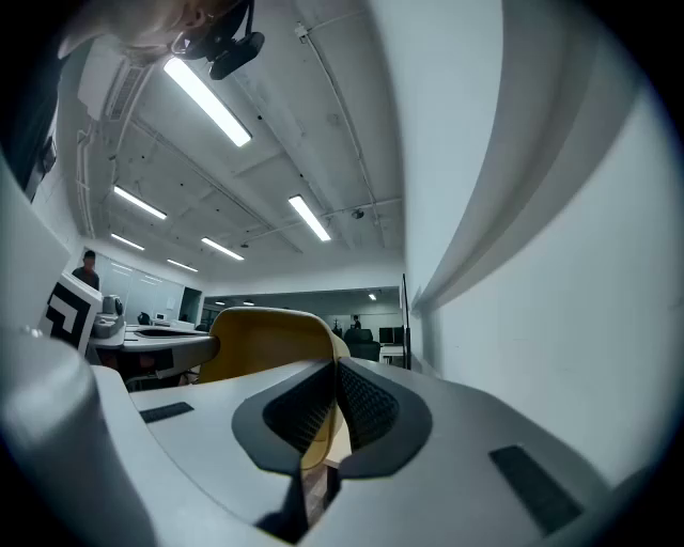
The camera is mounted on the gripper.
The camera depth at the point at 199,282 is 5.15 meters.
The camera depth at the point at 328,256 is 4.42 meters.
The camera depth at the point at 397,284 is 3.64 meters.
The camera depth at the point at 390,190 is 2.36 meters.
The camera depth at the point at 344,201 is 2.79 meters.
The camera depth at the point at 381,225 is 3.15 meters.
distance from the point at 390,190 to the point at 328,256 is roughly 2.51 meters
